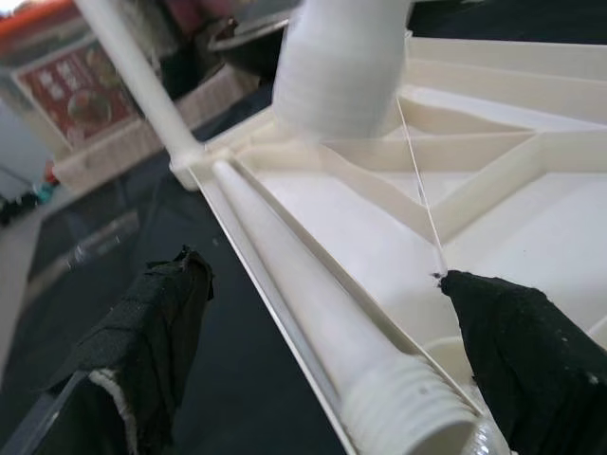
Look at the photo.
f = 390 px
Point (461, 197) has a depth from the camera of 247 millimeters.
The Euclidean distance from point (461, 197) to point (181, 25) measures 920 millimeters.
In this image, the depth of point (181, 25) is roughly 930 millimeters.
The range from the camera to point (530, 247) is 231 millimeters.
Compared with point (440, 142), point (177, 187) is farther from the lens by 200 millimeters.
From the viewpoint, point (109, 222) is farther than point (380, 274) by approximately 255 millimeters.
